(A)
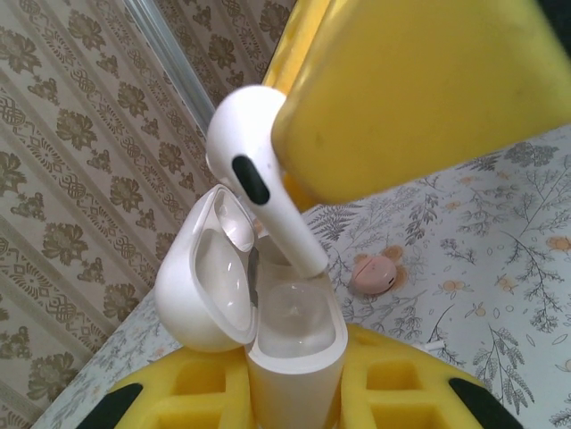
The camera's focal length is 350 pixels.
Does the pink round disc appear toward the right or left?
right
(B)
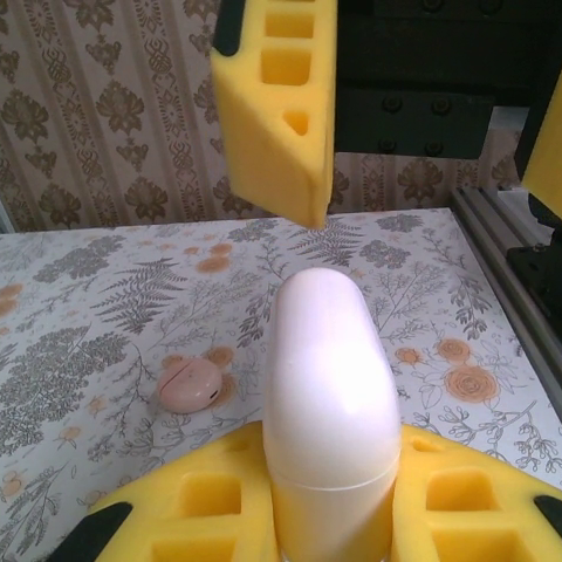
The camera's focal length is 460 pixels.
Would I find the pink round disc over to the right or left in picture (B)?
left
